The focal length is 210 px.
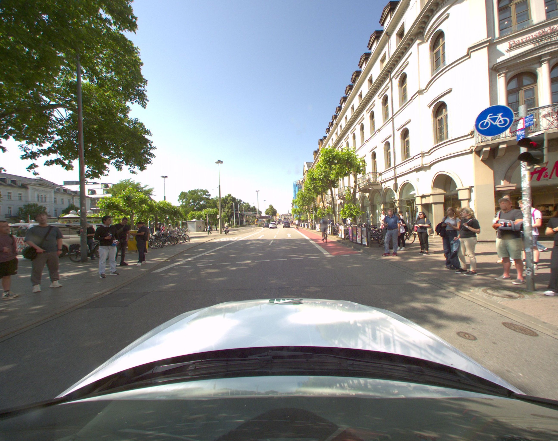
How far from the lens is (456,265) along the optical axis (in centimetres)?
581

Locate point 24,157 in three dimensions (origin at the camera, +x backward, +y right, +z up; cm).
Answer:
(-1102, -1363, 324)

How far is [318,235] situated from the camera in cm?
2016

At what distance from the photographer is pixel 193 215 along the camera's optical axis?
2142 inches

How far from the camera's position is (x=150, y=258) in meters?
9.60

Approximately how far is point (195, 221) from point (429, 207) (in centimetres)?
4754

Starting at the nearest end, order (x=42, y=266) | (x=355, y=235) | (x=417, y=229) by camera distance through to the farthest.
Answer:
(x=42, y=266), (x=417, y=229), (x=355, y=235)

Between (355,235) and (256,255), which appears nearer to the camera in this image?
(256,255)

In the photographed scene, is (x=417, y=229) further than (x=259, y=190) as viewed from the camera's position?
No

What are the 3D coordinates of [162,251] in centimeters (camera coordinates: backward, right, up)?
(-1202, -695, -184)

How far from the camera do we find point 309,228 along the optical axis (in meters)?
34.6

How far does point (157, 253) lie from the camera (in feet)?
36.7

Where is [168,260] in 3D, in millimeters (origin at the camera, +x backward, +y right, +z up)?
(-8925, -4900, -1749)

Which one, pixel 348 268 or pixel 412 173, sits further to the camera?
pixel 412 173

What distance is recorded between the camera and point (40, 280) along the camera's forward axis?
19.8 ft

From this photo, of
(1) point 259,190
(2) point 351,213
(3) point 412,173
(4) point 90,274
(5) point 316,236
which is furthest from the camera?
(1) point 259,190

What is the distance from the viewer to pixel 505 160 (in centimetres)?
950

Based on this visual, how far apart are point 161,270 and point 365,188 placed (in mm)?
19268

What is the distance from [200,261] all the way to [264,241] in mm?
8064

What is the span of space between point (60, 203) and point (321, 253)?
95.6 metres

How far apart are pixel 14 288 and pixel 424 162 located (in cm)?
1827

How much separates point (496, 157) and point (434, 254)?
5.83 m

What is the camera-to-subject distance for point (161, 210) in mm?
25867
